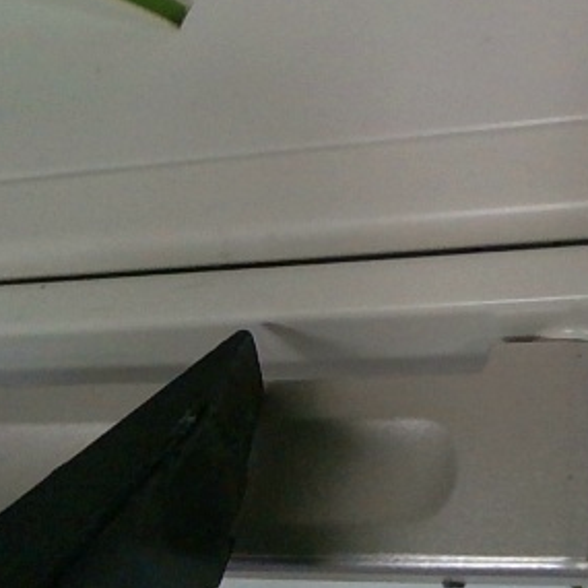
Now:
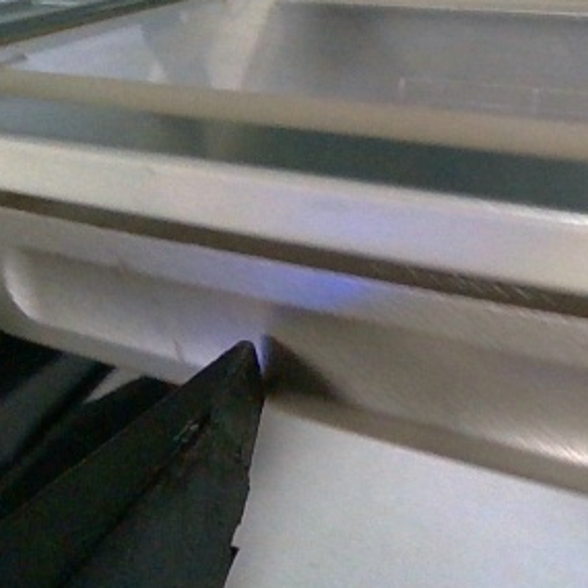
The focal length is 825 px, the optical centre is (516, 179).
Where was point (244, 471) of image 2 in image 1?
on the gripper
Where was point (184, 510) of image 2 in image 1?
on the gripper
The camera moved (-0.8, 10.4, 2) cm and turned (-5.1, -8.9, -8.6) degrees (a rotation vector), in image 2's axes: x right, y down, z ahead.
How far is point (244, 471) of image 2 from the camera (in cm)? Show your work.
In image 1: it moves with the camera, so can't triangulate
Estimated depth: about 9.2 cm
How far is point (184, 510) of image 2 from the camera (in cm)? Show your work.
In image 1: it moves with the camera, so can't triangulate
Estimated depth: about 8.0 cm
